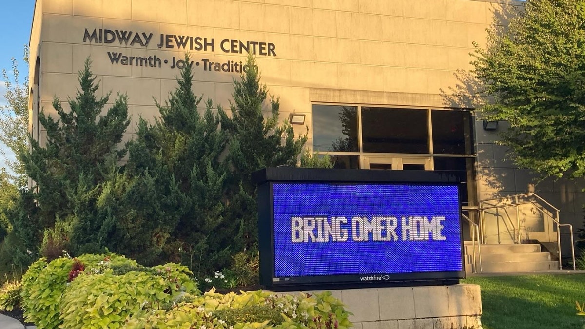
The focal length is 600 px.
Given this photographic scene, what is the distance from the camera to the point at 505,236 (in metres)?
16.7

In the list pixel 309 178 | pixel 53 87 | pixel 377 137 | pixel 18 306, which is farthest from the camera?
pixel 377 137

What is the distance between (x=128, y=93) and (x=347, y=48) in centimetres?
595

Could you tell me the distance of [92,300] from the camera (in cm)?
587

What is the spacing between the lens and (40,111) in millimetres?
12508

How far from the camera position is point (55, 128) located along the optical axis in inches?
480

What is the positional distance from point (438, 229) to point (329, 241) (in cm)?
153

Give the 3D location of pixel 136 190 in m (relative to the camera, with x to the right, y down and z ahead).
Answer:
(-3.08, 0.51, 11.77)

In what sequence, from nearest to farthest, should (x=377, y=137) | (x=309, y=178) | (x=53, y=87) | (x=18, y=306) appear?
(x=309, y=178), (x=18, y=306), (x=53, y=87), (x=377, y=137)

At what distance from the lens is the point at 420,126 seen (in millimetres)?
16703

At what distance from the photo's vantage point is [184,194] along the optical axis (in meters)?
12.0

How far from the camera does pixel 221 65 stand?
590 inches

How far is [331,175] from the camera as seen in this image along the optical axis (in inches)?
295

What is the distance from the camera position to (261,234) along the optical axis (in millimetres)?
7523

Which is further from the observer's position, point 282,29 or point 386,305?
point 282,29

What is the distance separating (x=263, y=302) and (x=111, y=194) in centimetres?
760

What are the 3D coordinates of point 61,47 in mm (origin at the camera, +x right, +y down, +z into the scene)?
(-5359, -2728, 13852)

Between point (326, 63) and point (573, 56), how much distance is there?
5.98m

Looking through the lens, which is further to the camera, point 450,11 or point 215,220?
point 450,11

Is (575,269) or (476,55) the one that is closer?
(575,269)

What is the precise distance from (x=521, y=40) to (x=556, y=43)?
1790mm

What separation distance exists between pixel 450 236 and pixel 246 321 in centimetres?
428

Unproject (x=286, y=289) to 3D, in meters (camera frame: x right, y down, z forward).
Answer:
(-0.07, 1.50, 7.19)
